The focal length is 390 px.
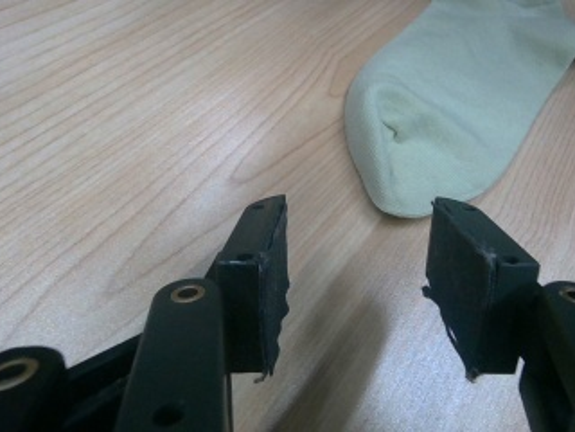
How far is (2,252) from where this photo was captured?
115 mm

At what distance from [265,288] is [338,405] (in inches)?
1.96

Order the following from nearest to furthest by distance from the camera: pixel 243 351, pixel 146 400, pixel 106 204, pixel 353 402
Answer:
pixel 146 400, pixel 243 351, pixel 353 402, pixel 106 204

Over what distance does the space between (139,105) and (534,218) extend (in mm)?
154

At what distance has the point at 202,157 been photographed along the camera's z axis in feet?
0.456

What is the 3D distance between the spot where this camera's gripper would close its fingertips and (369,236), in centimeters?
1.9

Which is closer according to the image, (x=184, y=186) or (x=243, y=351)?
(x=243, y=351)

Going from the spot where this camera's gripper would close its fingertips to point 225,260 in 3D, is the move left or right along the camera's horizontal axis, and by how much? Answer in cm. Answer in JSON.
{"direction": "left", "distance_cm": 3.2}

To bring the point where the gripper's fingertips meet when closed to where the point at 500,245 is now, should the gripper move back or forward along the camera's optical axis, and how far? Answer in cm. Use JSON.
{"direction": "back", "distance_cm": 4.0}

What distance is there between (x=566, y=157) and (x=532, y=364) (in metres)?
0.135

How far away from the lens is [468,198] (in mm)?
141

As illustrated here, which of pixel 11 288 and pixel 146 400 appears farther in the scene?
pixel 11 288

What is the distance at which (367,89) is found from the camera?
0.147 m

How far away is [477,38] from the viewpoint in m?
0.189

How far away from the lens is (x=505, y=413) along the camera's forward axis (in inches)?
4.15

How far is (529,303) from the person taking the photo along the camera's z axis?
0.068 metres

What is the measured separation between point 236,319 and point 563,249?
12.8 cm

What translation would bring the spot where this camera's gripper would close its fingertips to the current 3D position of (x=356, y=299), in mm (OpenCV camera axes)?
(1, 18, 6)

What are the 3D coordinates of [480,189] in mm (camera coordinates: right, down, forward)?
(75, -10, 144)

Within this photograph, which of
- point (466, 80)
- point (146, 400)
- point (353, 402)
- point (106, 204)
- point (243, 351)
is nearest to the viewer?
point (146, 400)

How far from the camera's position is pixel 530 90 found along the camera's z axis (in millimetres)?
177

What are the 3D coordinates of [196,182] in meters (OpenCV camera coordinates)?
(-0.030, -0.011, 0.133)

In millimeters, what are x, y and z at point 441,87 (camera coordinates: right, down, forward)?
(67, -56, 165)

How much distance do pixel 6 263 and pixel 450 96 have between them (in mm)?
169

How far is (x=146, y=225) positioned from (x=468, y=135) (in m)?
0.126

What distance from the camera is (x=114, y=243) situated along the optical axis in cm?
12.0

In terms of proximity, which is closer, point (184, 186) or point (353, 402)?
point (353, 402)
